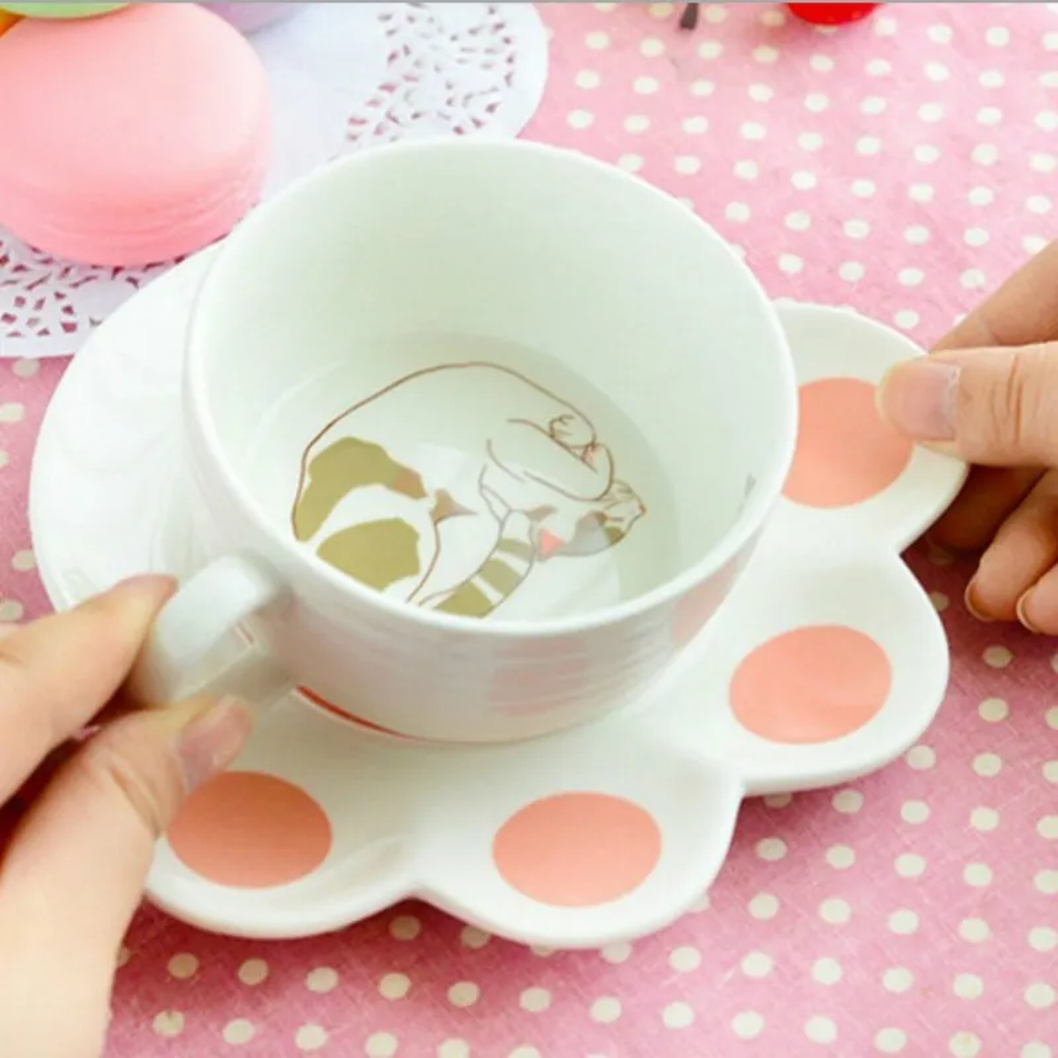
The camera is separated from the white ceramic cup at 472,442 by four hundred twenty millimetres.
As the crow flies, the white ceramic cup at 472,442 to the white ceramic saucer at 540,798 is seventy millimetres.
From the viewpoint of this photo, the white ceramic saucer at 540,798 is three hundred eighty millimetres away.
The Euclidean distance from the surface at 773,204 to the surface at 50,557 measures one hundred sixty millimetres.
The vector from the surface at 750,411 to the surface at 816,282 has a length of seventy-seven millimetres.
